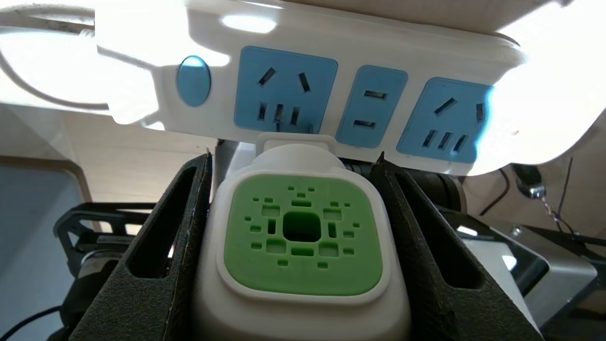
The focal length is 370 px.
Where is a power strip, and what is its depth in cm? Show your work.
Position in the image: (328, 85)
Endpoints: (98, 44), (505, 107)
Size in pixels = √((505 - 98)² + (107 - 44)²) = 412 px
Physical size ≈ 15.9 cm
Distance from the camera = focal length · physical size / size in pixels = 370 · 15.9 / 412 = 14.3 cm
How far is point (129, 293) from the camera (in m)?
0.07
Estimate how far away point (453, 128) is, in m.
0.15
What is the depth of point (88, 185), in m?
1.28
